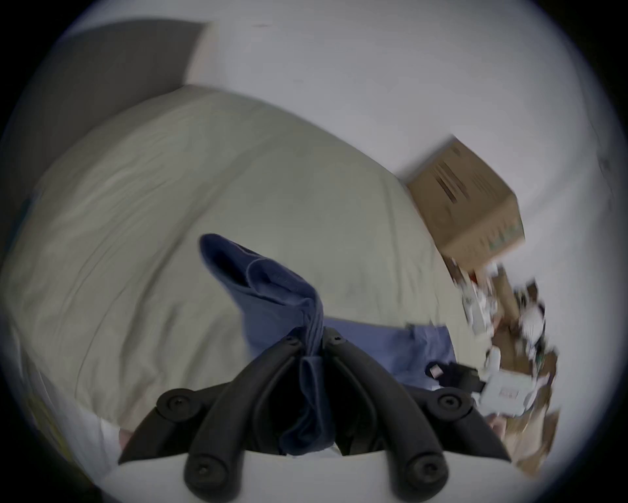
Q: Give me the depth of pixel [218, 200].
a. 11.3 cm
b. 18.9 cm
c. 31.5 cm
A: c.
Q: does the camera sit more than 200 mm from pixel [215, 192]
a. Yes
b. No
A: a.
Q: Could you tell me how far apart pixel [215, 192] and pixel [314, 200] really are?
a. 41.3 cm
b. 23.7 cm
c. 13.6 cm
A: b.
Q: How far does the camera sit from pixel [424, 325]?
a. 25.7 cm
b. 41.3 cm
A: b.
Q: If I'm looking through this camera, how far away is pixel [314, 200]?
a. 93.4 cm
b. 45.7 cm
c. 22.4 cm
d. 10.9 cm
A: b.
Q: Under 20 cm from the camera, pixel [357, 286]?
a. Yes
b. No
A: b.
